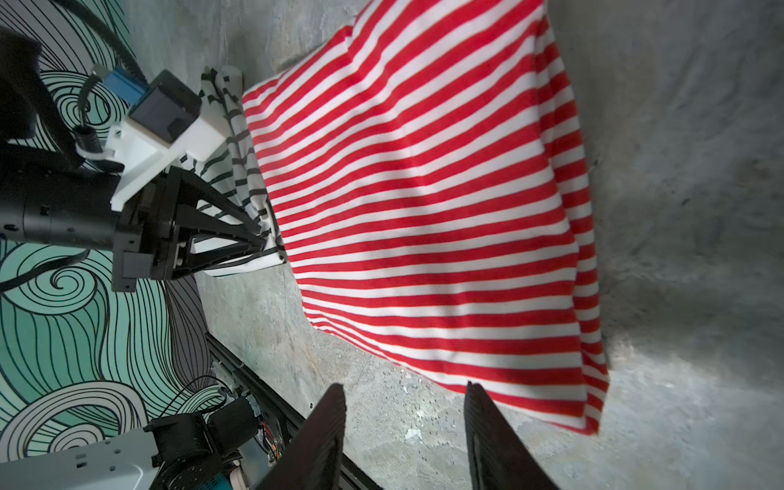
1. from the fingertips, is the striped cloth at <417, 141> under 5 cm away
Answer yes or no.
No
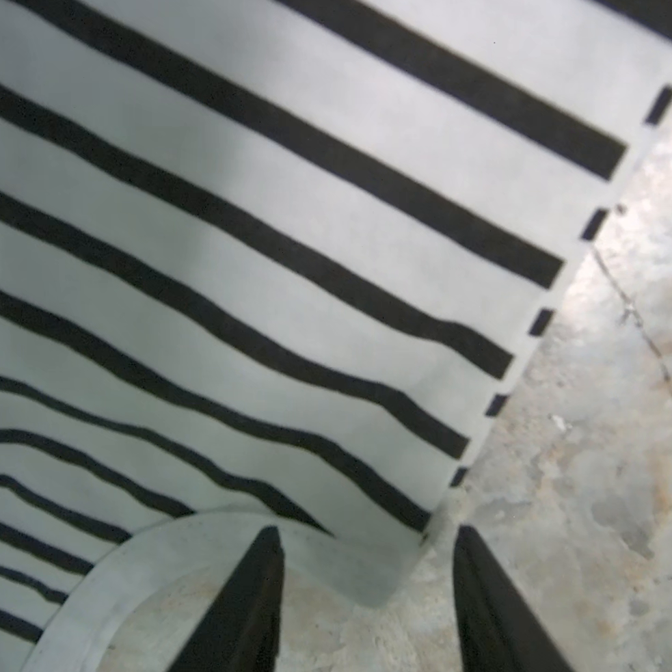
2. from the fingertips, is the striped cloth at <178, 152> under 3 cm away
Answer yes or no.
No
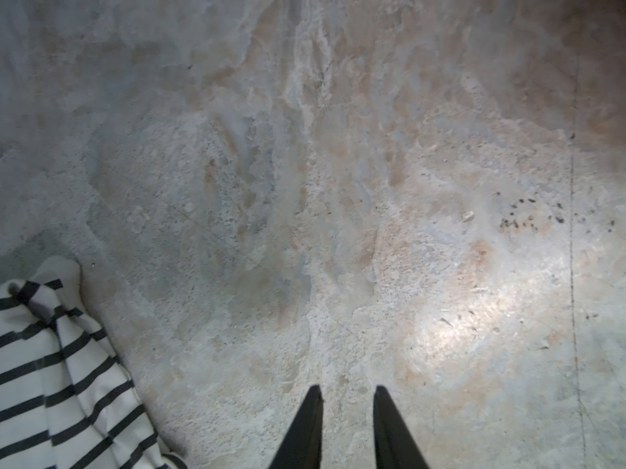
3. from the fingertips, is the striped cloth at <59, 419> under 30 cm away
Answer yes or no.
Yes
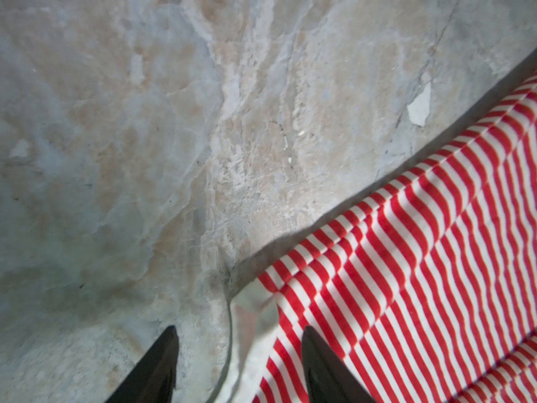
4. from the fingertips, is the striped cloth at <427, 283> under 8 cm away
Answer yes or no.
No
